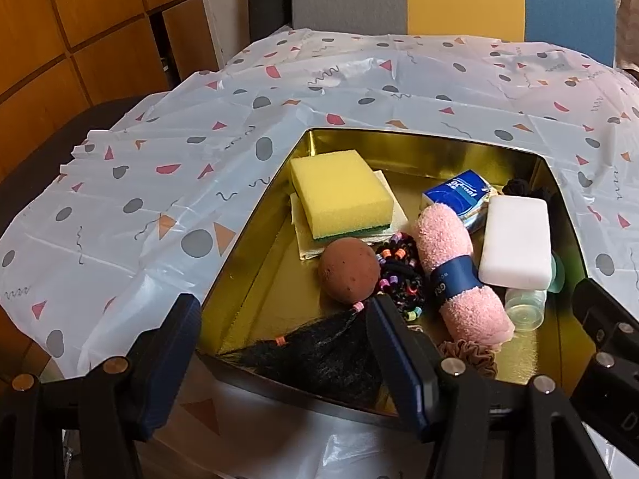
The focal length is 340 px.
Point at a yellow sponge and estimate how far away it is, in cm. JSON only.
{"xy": [343, 196], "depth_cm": 27.4}
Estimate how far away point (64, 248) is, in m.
0.372
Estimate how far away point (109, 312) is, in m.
0.274
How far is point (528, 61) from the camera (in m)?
0.623
